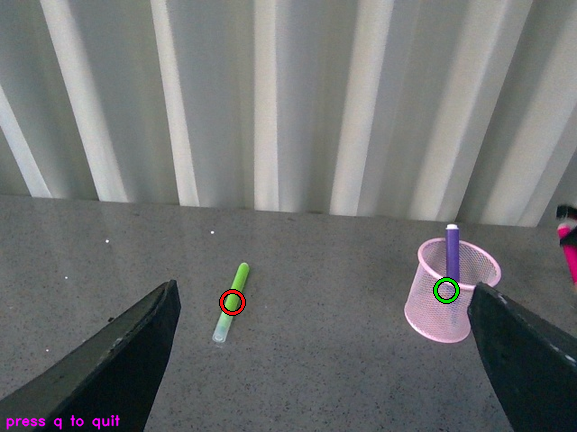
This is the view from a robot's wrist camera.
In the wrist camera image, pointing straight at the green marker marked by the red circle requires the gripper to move down.
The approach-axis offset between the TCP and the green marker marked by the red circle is 273 mm.
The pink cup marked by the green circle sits 336 mm from the gripper's fingertips.
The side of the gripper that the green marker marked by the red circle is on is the left.
